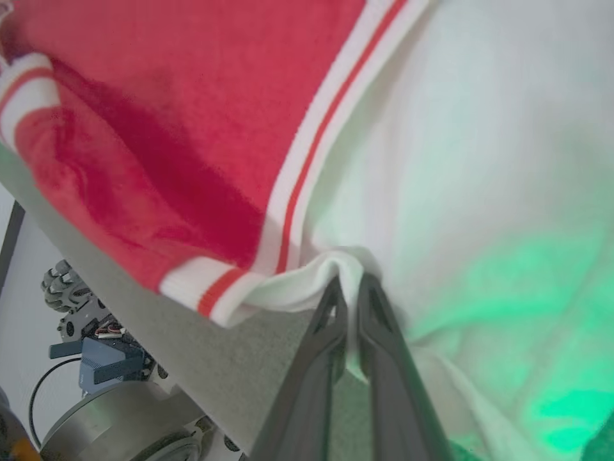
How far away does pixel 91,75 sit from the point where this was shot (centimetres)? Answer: 15.9 centimetres
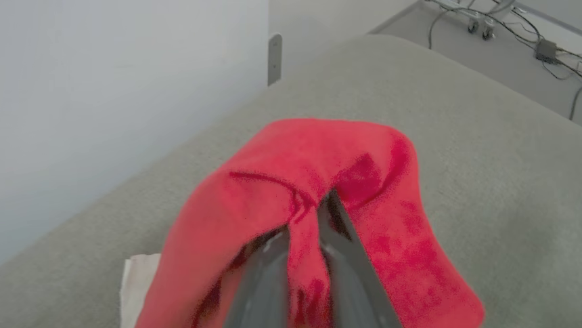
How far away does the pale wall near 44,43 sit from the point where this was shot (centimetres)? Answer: 30.4 centimetres
